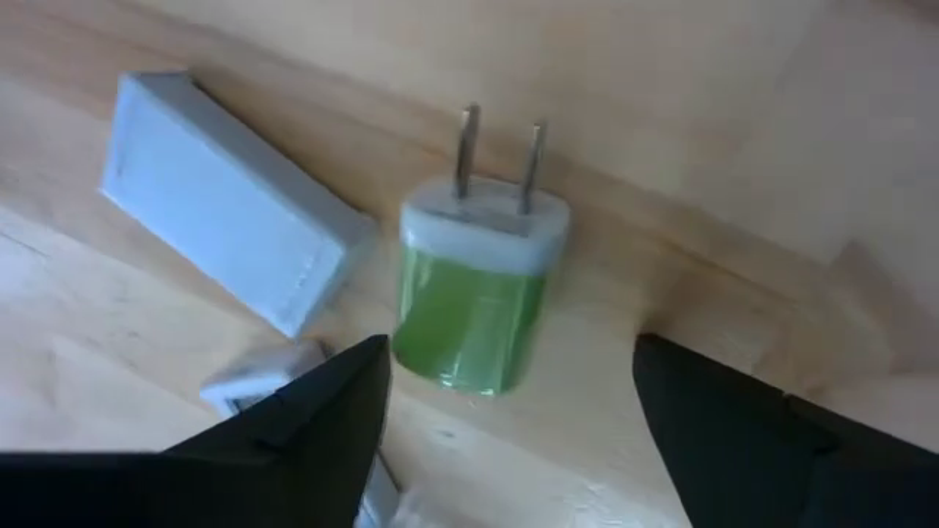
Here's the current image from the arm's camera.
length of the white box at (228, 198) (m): 0.06
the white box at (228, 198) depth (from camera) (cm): 10
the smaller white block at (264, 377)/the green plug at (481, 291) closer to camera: green plug
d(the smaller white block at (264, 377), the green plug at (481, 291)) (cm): 7
